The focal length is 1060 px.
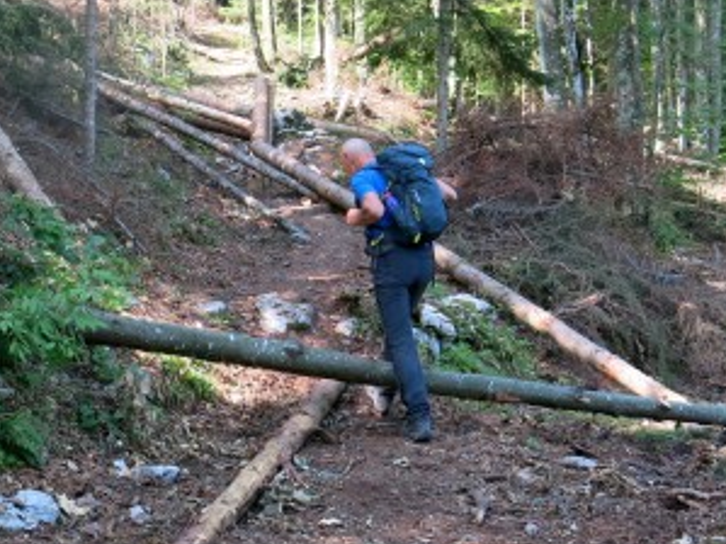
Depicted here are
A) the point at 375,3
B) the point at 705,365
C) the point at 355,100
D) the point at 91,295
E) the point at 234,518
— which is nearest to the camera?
the point at 234,518

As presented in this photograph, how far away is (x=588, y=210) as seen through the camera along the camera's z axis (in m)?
15.3

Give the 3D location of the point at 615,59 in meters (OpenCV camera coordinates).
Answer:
(4.32, -3.70, 19.08)

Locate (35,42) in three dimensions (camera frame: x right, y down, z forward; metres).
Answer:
(-4.28, -3.01, 13.33)

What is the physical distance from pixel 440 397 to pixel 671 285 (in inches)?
254

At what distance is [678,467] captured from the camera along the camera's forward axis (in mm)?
7635

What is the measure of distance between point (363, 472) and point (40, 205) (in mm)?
3521

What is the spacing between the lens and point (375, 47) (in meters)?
17.2

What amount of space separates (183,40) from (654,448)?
2561 centimetres

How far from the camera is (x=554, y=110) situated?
54.3 feet

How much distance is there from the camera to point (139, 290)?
9.84 metres

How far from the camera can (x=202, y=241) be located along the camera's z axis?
13076 millimetres

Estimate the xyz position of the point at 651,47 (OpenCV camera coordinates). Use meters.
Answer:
(6.50, -5.14, 25.17)

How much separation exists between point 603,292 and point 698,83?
1721 centimetres

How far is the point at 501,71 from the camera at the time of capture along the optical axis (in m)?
17.8

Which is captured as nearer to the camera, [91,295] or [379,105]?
[91,295]

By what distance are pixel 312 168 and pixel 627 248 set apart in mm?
5137

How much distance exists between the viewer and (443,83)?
15.6 metres

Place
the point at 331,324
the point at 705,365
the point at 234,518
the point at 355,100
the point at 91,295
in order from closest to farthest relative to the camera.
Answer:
the point at 234,518 < the point at 91,295 < the point at 331,324 < the point at 705,365 < the point at 355,100

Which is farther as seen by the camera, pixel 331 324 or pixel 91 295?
pixel 331 324

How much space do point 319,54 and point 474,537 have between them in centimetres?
2404

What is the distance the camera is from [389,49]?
668 inches
